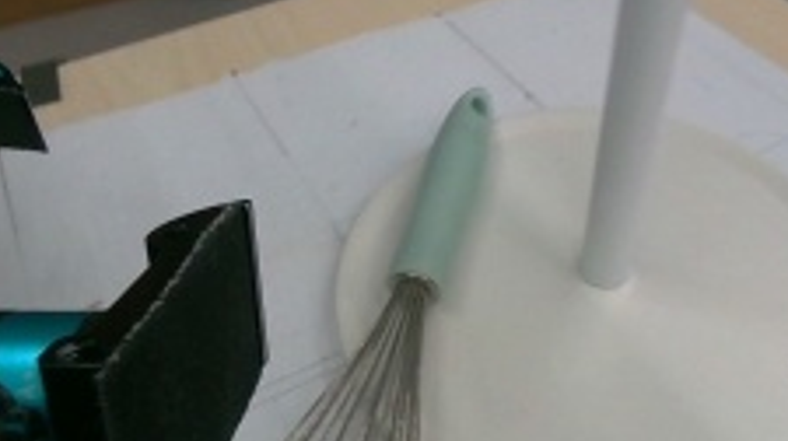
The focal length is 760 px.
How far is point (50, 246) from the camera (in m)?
0.333
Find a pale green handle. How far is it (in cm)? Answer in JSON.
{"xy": [457, 162], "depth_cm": 31.8}
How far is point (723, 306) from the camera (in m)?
0.284
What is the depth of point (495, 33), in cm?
44.7
